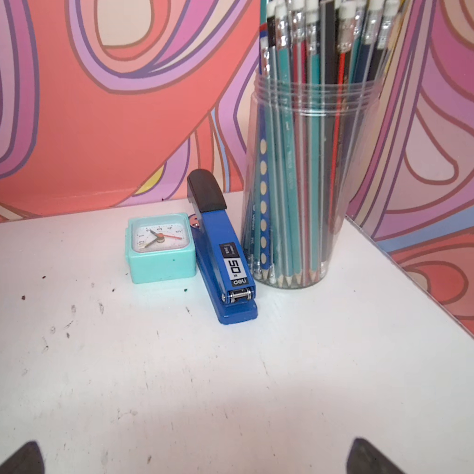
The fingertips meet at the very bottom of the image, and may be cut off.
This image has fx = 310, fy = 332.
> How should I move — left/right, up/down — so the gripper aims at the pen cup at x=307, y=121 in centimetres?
7.0cm to the right; 8.3cm up
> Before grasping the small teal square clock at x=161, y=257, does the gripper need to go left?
yes
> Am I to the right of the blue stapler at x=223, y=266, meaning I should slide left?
no
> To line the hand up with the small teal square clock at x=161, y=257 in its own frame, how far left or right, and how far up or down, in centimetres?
3.5cm to the left; 2.2cm down
